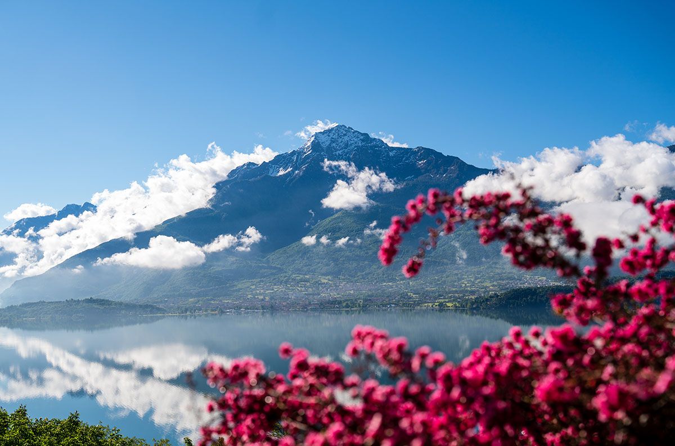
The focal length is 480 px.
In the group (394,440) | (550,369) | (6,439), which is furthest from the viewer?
(6,439)

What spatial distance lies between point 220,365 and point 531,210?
4677mm

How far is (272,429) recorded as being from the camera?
298 inches

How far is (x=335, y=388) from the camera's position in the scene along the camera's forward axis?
616cm

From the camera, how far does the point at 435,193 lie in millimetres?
6172

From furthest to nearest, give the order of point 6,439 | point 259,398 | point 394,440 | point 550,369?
point 6,439, point 259,398, point 550,369, point 394,440

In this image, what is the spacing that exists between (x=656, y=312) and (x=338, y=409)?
4385mm

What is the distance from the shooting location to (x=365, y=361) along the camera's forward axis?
582cm

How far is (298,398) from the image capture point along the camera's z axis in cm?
574

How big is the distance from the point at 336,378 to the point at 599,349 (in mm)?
3171

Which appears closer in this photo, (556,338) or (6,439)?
(556,338)

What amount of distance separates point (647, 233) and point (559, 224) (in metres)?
2.07

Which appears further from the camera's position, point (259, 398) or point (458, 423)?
point (259, 398)

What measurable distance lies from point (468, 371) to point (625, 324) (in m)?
3.20

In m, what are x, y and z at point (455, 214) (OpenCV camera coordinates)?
(1.51, -0.10, 6.16)

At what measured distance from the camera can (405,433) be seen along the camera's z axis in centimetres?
438

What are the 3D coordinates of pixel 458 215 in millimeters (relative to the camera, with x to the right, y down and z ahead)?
(1536, -89, 6086)

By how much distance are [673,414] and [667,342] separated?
1.39 metres

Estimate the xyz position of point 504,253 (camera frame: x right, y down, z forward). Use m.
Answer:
(2.17, 0.40, 6.24)

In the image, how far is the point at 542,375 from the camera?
18.2 ft

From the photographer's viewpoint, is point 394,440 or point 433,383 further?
point 433,383

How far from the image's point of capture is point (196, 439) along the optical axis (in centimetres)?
7031

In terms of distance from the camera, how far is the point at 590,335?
5.65 metres
